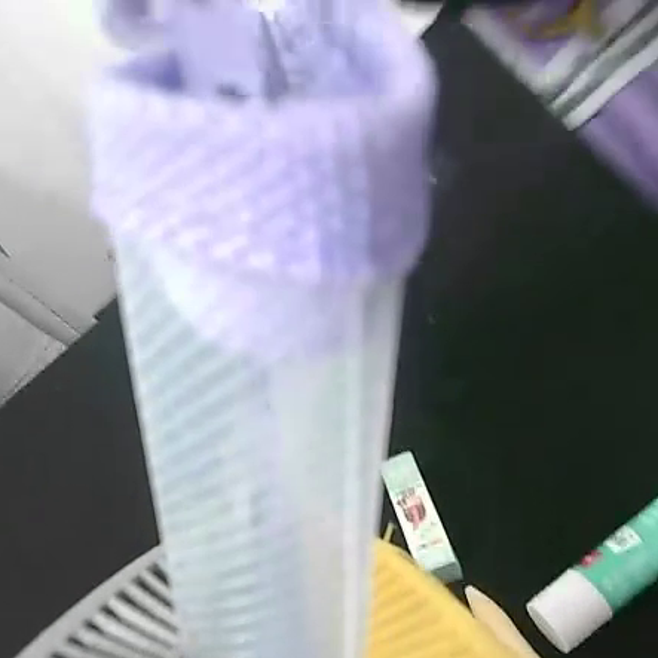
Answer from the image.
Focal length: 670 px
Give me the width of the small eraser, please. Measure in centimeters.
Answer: 1.7
